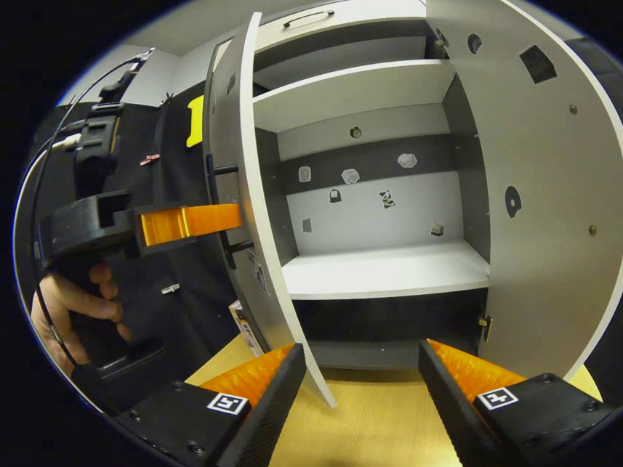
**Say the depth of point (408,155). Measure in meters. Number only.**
0.541

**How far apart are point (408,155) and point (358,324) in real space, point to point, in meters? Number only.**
0.530

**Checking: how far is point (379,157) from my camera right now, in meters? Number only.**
0.572

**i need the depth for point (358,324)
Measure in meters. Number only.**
0.574

